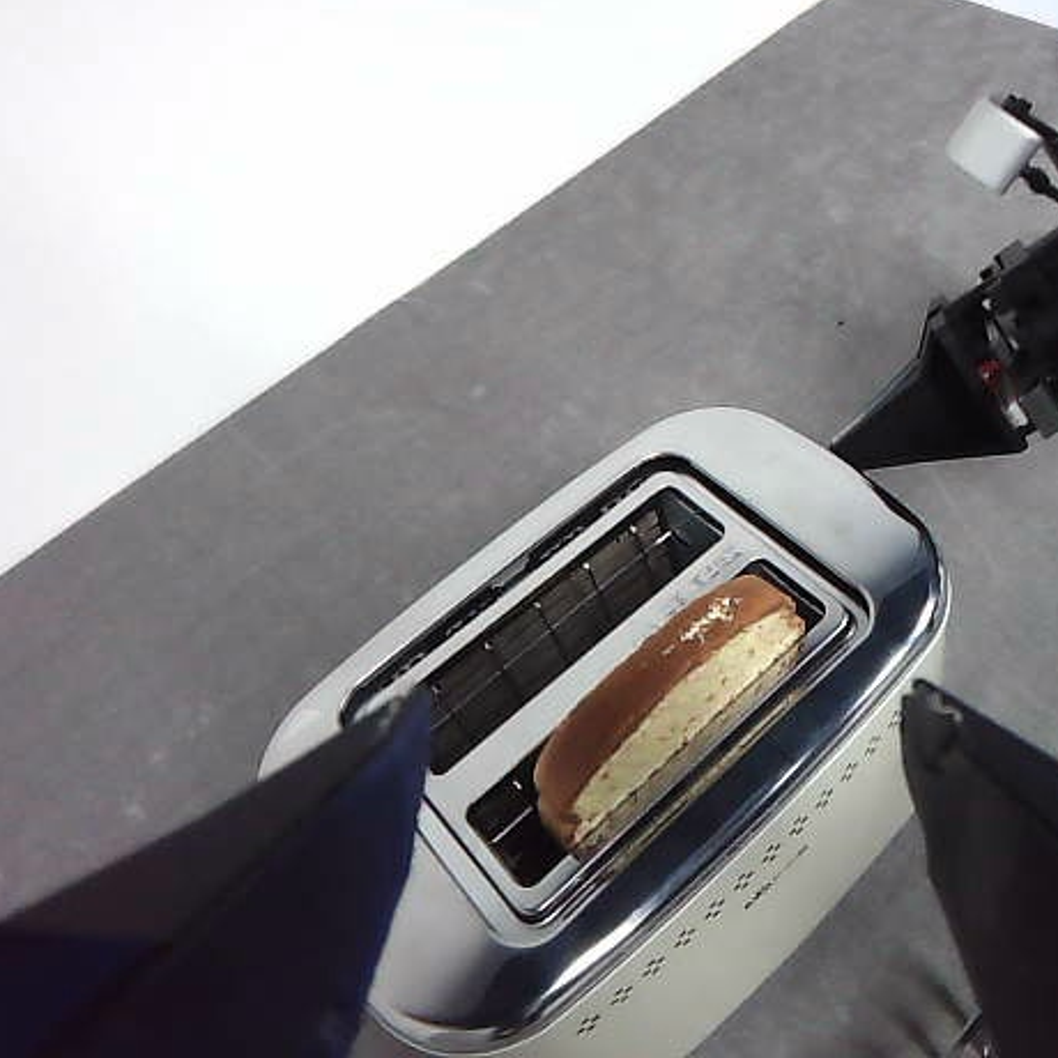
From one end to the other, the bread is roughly 11 cm.
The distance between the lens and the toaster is 32 cm.
